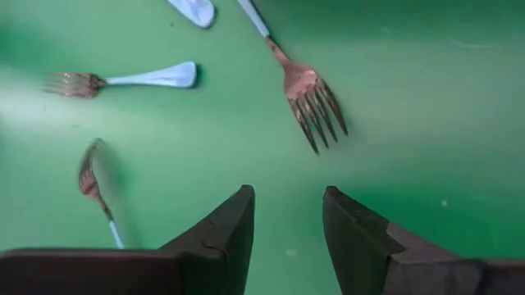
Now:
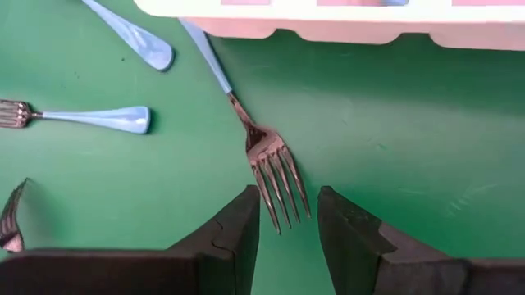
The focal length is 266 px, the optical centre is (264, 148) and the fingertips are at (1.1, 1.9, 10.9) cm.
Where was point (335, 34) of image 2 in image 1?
out of view
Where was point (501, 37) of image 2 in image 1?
out of view
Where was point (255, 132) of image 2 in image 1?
[293, 72]
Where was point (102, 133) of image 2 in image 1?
[156, 93]
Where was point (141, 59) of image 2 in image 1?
[187, 20]
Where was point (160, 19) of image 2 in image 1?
out of view
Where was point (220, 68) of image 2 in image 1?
[257, 15]
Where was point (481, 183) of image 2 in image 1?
out of view
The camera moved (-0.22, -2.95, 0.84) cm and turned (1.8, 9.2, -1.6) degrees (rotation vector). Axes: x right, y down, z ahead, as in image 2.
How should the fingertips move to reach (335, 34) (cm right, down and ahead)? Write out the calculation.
Match in image 1: out of view, so can't triangulate
Depth ~ 10.7 cm
Right of the camera = (x - centre x) * depth / focal length = (335 - 264) * 10.7 / 266 = 2.9 cm
Down from the camera = (y - centre y) * depth / focal length = (34 - 148) * 10.7 / 266 = -4.6 cm
Offset = (right, down, depth) - fingertips = (2.9, -4.6, 10.7) - (1.1, 1.9, 10.9) = (1.8, -6.5, -0.2) cm
Between the fingers? no
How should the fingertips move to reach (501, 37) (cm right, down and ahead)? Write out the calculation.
Match in image 1: out of view, so can't triangulate
Depth ~ 9.2 cm
Right of the camera = (x - centre x) * depth / focal length = (501 - 264) * 9.2 / 266 = 8.2 cm
Down from the camera = (y - centre y) * depth / focal length = (37 - 148) * 9.2 / 266 = -3.8 cm
Offset = (right, down, depth) - fingertips = (8.2, -3.8, 9.2) - (1.1, 1.9, 10.9) = (7.1, -5.7, -1.7) cm
Between the fingers? no
